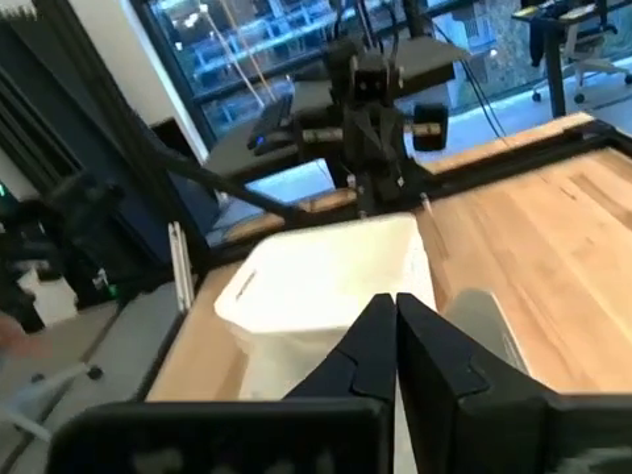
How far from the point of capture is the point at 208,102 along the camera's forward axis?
3742mm

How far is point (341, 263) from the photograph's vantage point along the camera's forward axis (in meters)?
0.485

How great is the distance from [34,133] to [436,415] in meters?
3.185

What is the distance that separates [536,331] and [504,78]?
132.51 inches

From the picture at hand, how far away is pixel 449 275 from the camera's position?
534 mm

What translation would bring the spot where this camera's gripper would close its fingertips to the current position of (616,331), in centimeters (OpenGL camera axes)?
(26.0, -7.0, -26.5)

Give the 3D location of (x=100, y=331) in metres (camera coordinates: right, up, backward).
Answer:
(-1.261, -0.556, -2.636)

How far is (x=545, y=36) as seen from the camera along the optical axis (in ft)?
8.395

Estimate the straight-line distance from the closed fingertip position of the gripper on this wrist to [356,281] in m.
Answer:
0.381

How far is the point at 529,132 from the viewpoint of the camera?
81.0 cm

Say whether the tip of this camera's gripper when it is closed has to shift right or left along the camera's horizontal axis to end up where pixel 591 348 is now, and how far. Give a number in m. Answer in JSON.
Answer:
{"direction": "right", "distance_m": 0.233}

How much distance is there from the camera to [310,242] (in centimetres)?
49.3

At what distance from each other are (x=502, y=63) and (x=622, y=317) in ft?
11.002

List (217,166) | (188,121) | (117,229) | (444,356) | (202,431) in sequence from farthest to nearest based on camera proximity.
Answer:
(188,121) > (117,229) > (217,166) > (444,356) > (202,431)

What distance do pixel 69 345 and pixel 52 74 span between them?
1.699 meters

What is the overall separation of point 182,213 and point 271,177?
441mm

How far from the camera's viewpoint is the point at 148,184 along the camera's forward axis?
733mm

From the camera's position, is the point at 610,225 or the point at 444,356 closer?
the point at 444,356

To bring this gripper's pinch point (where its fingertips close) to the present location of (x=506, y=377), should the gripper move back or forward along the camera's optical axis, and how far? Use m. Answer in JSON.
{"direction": "back", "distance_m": 0.047}

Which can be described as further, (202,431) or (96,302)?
(96,302)

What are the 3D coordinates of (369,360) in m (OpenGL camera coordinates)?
(0.009, -0.020, -0.069)

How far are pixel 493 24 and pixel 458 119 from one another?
0.721m

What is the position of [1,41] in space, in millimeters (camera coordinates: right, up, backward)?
(-1807, 1131, -2635)

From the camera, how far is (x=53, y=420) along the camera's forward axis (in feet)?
6.675

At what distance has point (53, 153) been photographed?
2.752m

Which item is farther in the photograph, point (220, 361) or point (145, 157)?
point (145, 157)

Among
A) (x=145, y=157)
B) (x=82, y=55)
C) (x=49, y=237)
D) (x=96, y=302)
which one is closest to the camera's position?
(x=82, y=55)
